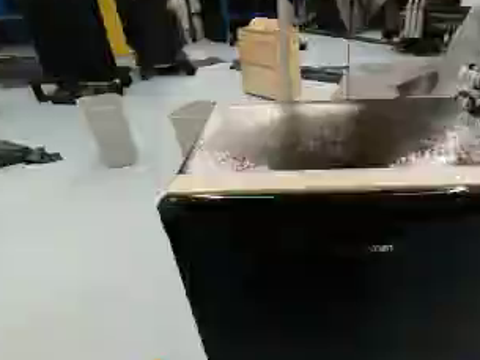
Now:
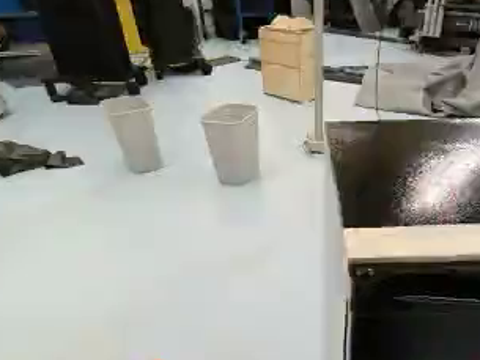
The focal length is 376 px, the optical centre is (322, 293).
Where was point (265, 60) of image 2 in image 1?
[244, 60]
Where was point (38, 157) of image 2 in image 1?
[18, 153]
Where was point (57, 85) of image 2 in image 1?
[43, 86]
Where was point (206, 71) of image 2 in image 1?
[190, 72]
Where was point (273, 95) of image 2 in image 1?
[253, 94]
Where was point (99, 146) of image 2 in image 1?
[78, 143]
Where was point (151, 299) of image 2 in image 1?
[114, 280]
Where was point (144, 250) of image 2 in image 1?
[111, 237]
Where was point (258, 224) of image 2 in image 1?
hidden
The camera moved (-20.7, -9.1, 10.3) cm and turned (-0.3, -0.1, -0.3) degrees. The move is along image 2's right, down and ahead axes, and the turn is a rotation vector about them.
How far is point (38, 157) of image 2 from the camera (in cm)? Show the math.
Same point in image 1: (18, 153)
Lens distortion: too large to triangulate
Depth ≈ 247.0 cm
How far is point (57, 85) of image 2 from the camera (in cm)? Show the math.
Same point in image 1: (43, 86)
Lens distortion: too large to triangulate
Depth ≈ 411.1 cm
